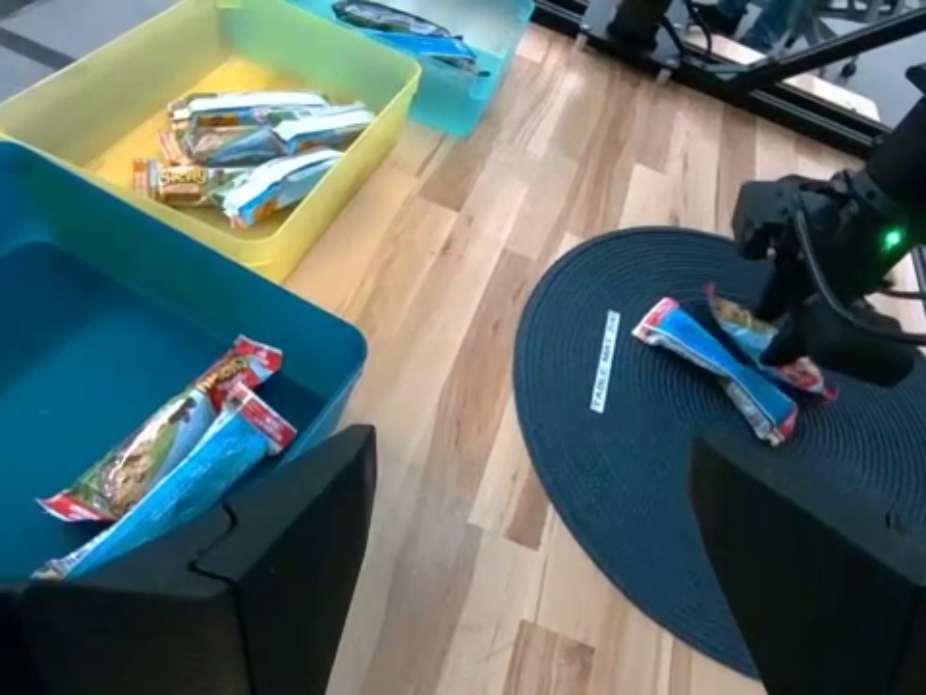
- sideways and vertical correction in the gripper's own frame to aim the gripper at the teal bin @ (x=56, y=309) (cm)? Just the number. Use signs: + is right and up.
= (-27.0, -4.7)
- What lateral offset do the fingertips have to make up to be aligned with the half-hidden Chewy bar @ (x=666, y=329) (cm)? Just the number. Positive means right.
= 12.2
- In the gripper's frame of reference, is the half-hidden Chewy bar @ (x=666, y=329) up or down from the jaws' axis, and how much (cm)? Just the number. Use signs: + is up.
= -8.7
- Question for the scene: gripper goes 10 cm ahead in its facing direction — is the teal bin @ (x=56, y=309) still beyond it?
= yes
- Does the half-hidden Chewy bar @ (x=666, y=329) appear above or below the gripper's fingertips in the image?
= above
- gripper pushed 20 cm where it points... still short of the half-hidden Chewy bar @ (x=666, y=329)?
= yes
